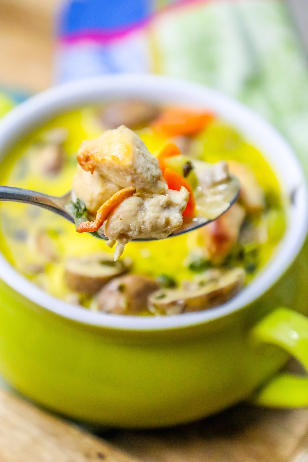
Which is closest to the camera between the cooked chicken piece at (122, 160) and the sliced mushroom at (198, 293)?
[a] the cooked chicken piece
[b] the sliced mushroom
[a]
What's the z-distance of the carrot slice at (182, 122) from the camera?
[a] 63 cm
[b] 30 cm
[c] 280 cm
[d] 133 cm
[b]
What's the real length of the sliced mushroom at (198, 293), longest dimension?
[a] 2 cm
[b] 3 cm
[b]
